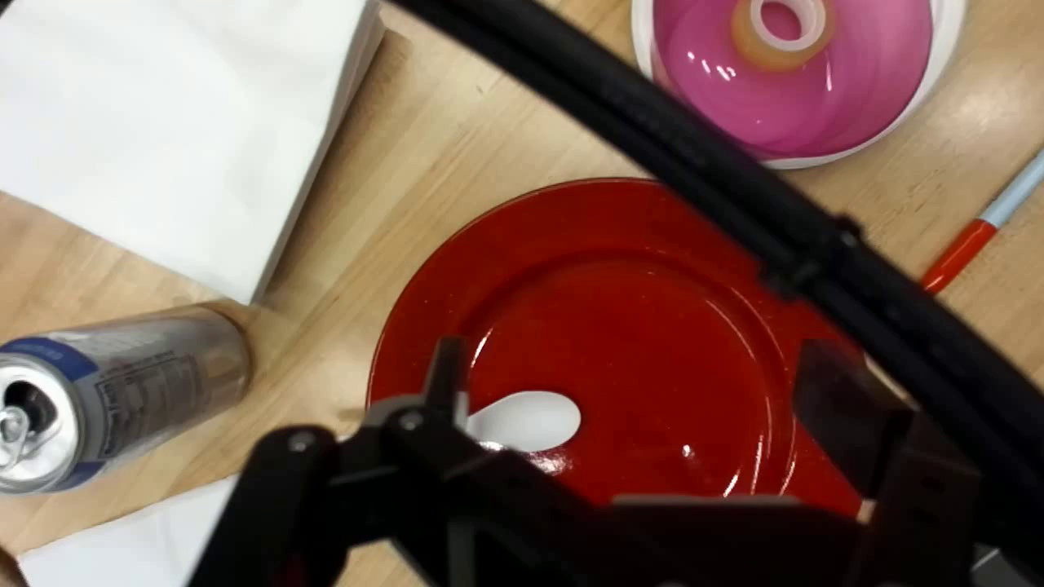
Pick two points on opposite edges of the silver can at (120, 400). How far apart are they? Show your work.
True size ≈ 6.1 cm
Endpoints: (106, 323), (131, 456)
Size in the image = √((131 - 106)² + (456 - 323)²) = 135 px
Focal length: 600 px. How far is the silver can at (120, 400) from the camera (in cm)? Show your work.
Distance from the camera = focal length × true size / size in the image = 600 × 6.1 / 135 = 27.1 cm
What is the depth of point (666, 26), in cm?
30.3
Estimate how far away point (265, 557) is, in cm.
8.0
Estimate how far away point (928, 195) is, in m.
0.32
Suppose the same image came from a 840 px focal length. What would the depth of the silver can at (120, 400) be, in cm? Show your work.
Distance from the camera = focal length × true size / size in the image = 840 × 6.1 / 135 = 38.0 cm
